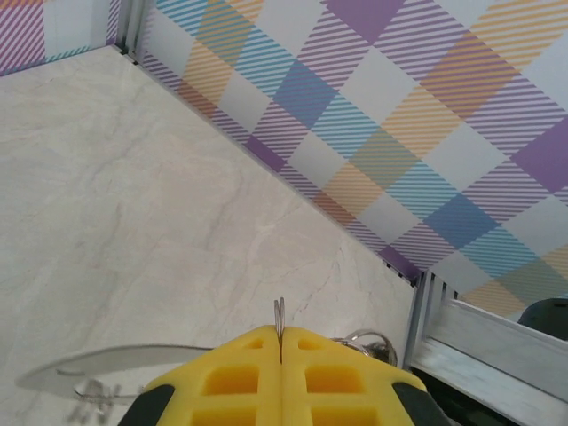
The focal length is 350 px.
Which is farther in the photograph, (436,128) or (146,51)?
(146,51)

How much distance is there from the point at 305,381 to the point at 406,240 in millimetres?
656

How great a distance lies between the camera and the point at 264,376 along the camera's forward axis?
66mm

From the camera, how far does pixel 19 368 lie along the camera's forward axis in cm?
31.6

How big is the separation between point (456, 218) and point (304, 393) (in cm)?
62.5

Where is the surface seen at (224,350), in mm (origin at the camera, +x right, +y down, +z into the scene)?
(-12, 30, 77)

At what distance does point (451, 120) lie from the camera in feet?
1.708

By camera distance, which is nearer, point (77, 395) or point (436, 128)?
point (77, 395)

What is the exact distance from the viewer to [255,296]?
473 millimetres

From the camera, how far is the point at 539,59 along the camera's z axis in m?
0.437

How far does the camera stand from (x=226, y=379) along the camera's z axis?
0.235 ft

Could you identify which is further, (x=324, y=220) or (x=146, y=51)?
(x=146, y=51)

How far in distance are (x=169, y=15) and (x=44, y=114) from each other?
287 mm

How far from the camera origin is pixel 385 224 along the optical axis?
0.674 meters

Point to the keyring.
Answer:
(279, 312)

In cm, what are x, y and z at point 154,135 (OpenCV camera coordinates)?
(-19.6, -12.4, 54.8)

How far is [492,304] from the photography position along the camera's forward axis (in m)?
0.672

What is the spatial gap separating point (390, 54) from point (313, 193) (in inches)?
11.50
